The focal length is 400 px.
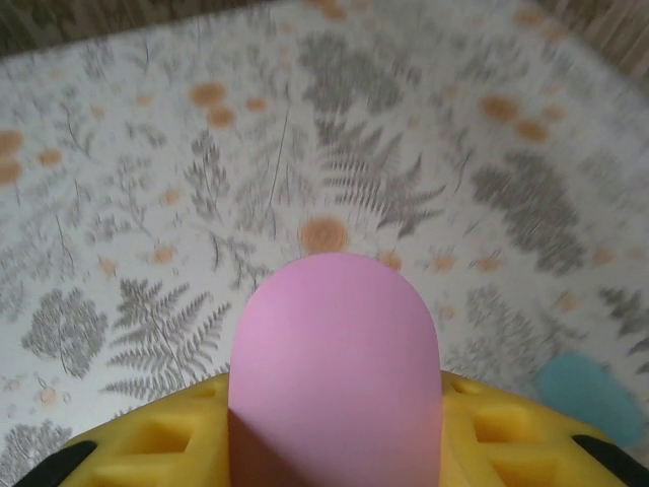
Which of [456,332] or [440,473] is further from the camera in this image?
[456,332]

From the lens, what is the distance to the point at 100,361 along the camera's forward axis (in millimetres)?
275

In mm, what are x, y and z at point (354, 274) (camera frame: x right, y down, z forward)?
(5, 6, 76)

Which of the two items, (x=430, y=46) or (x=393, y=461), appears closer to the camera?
(x=393, y=461)

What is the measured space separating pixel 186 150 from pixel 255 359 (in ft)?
1.136

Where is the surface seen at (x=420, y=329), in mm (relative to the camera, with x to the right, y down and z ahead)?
(17, 16, 74)

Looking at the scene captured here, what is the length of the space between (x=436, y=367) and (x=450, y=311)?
0.770 ft

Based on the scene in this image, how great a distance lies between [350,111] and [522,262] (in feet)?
0.722

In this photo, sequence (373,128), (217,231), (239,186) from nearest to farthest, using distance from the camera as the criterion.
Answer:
(217,231) → (239,186) → (373,128)

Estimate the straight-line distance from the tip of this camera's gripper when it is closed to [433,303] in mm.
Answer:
220

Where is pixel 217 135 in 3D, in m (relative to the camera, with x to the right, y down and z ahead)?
(-0.108, -0.106, 0.388)

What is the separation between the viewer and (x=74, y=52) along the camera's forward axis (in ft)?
1.500

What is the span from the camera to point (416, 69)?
44.1 cm

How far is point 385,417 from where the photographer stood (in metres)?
0.070

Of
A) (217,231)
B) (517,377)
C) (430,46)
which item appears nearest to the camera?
(517,377)

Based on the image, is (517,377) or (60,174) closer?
(517,377)

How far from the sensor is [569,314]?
0.294m

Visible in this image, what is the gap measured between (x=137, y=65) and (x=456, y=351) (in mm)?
446

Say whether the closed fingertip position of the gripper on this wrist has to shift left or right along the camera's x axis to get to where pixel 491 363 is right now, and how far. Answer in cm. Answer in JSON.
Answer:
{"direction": "right", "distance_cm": 11.3}

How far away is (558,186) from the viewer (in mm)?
357

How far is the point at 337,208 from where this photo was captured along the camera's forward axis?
0.343 meters

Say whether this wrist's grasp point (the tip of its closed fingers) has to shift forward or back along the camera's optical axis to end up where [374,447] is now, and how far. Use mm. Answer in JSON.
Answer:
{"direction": "back", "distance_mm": 24}

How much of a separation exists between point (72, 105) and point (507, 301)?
1.510 feet

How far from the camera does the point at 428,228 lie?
1.092 feet

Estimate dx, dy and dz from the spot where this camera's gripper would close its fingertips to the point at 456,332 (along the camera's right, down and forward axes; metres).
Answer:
(0.093, 0.029, 0.194)

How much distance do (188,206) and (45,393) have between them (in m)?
0.170

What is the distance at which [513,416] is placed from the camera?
6.9 cm
